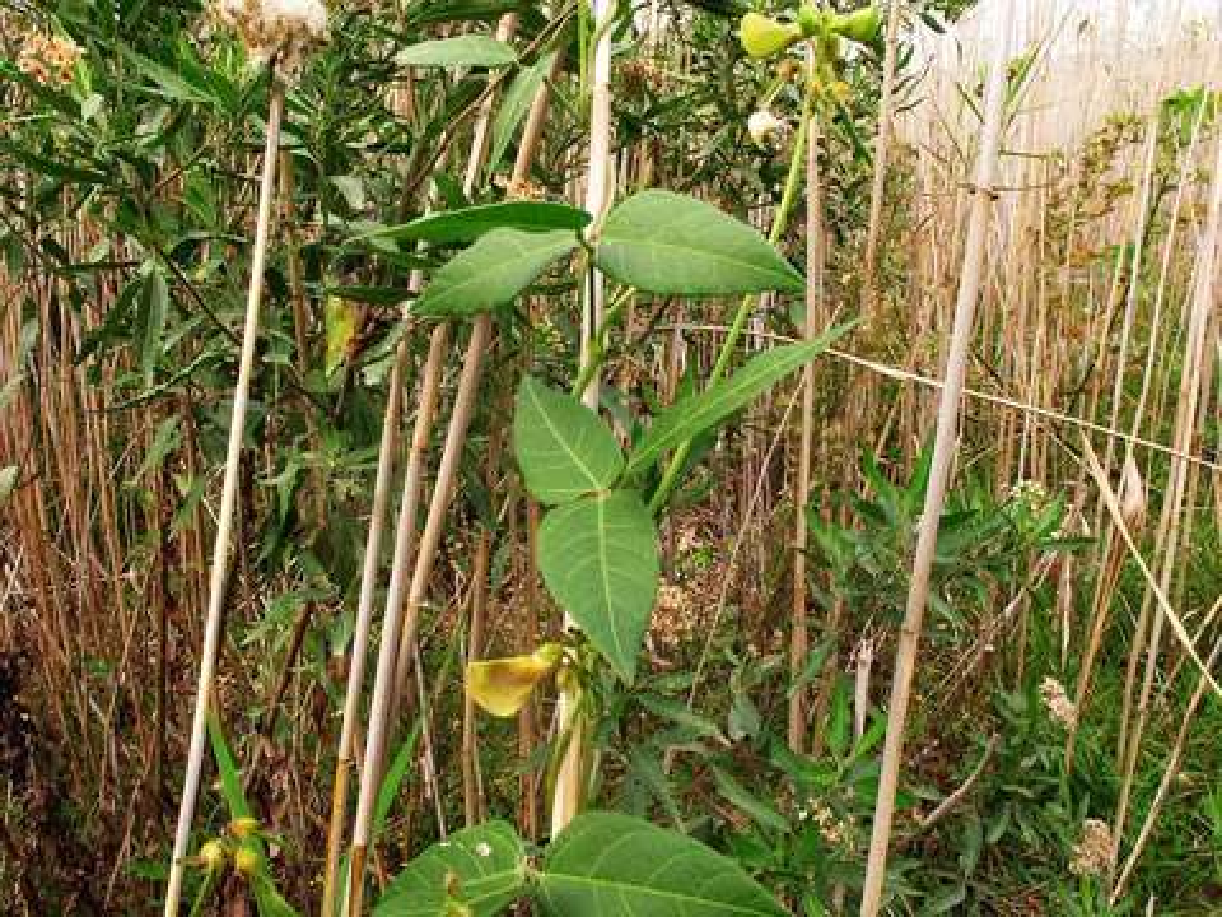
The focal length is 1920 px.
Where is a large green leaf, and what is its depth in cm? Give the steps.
Pixel: (482, 222)
Opposite edges: (350, 240), (589, 215)
Span in the image = √((589 − 350)² + (240 − 215)²) = 240 px
Actual span ≈ 7.1 cm
Depth = focal length × actual span ÷ span in the image = 1920 × 7.1 ÷ 240 = 56.8 cm
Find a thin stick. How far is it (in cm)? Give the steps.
Pixel: (805, 449)
Opposite edges: (795, 750), (810, 52)
Span in the image = √((810 − 795)² + (750 − 52)²) = 698 px
Actual span ≈ 34.9 cm
Depth = focal length × actual span ÷ span in the image = 1920 × 34.9 ÷ 698 = 96.0 cm
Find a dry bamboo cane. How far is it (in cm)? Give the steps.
Pixel: (428, 548)
Opposite edges: (352, 915), (535, 98)
Span in the image = √((535 − 352)² + (915 − 98)²) = 837 px
Actual span ≈ 31.0 cm
Depth = focal length × actual span ÷ span in the image = 1920 × 31.0 ÷ 837 = 71.1 cm
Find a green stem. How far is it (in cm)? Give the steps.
Pixel: (752, 296)
Opposite edges: (655, 510), (813, 77)
Span in the image = √((813 − 655)² + (510 − 77)²) = 461 px
Actual span ≈ 15.2 cm
Depth = focal length × actual span ÷ span in the image = 1920 × 15.2 ÷ 461 = 63.3 cm
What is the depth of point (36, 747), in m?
1.182
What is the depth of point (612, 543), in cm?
57.2
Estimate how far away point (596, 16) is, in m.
0.657
